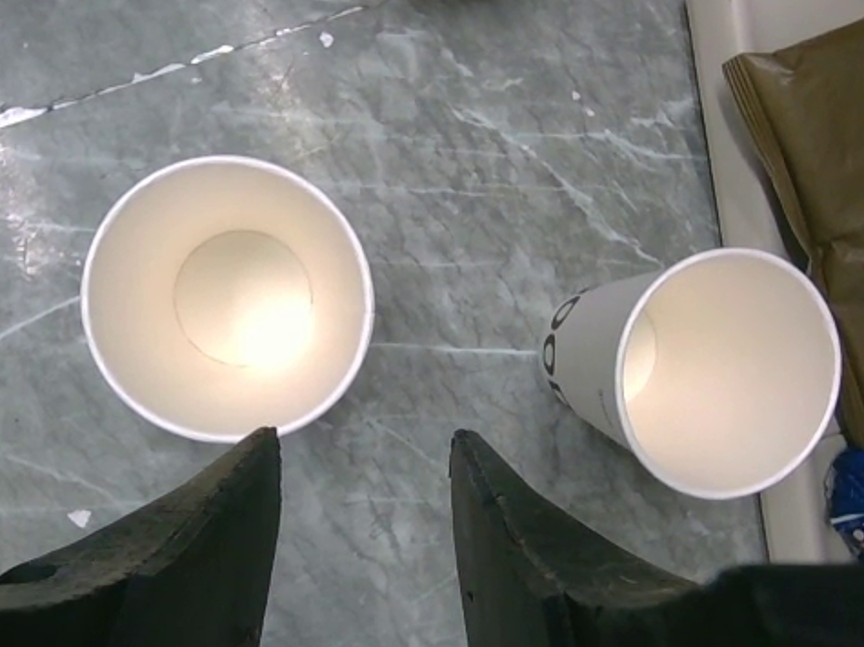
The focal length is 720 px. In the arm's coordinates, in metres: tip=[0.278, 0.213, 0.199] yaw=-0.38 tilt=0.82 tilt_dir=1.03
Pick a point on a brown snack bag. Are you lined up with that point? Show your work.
Brown snack bag: pixel (852, 111)
Spot straight below the gripper: (335, 399)
Gap right in the picture ≈ 0.225 m
Gap up in the picture ≈ 0.114 m
Picture right, in the arm's axes = (cos(yaw), sin(yaw)) = (cos(-0.38), sin(-0.38)) = (0.929, -0.371)
Picture up, in the arm's axes = (-sin(yaw), cos(yaw)) = (0.371, 0.929)
Move = gap right * picture right + gap up * picture up = 0.225 * (0.929, -0.371) + 0.114 * (0.371, 0.929) = (0.251, 0.022) m
Target = tip + move = (0.278, 0.213) + (0.251, 0.022) = (0.529, 0.235) m
Distance to move = sqrt(0.251^2 + 0.022^2) = 0.252 m
Lined up (within 0.02 m)? 0.252 >= 0.02, so no
